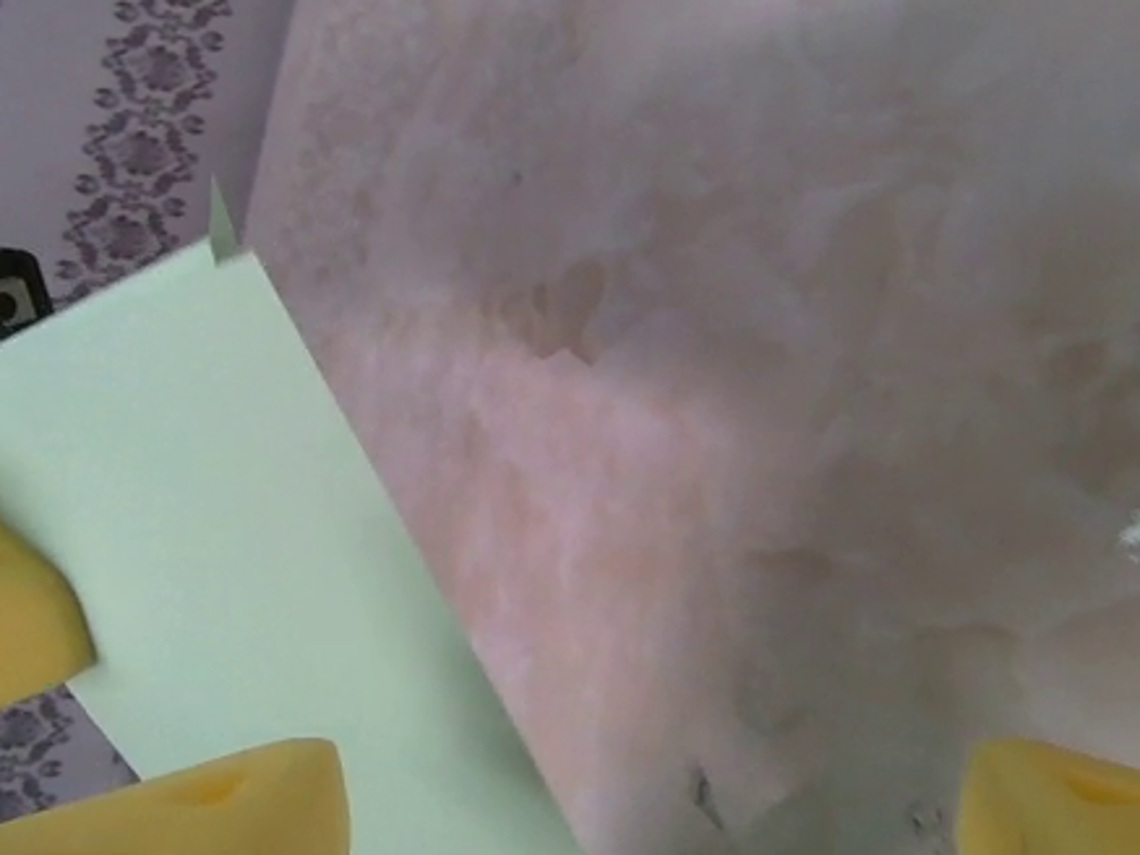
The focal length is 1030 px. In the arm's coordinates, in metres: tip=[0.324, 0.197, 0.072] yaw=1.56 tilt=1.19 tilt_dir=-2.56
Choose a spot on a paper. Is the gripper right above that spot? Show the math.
Paper: at (207, 548)
Going straight down, the gripper lands at: (1061, 804)
Offset right in the image ≈ -0.032 m
Offset up in the image ≈ 0.025 m
Image right, in the arm's axes = (cos(yaw), sin(yaw)) = (cos(1.56), sin(1.56)) = (0.011, 1.000)
Image up, in the arm's axes = (-sin(yaw), cos(yaw)) = (-1.000, 0.011)
Move = offset right · image right + offset up · image up = -0.032 · (0.011, 1.000) + 0.025 · (-1.000, 0.011) = (-0.025, -0.032) m
Goal = tip + move = (0.324, 0.197) + (-0.025, -0.032) = (0.299, 0.165) m
Distance to move = √((-0.025)² + (-0.032)²) = 0.041 m
Lined up (within 0.02 m)? 0.041 ≥ 0.02, so no
